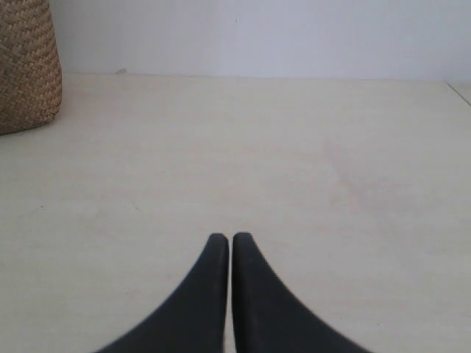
* **axial distance tip to the wicker basket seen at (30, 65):** 13.9 inches
* **TCP aim correction toward the wicker basket:** Left: 9.4 inches, then up: 1.0 inches
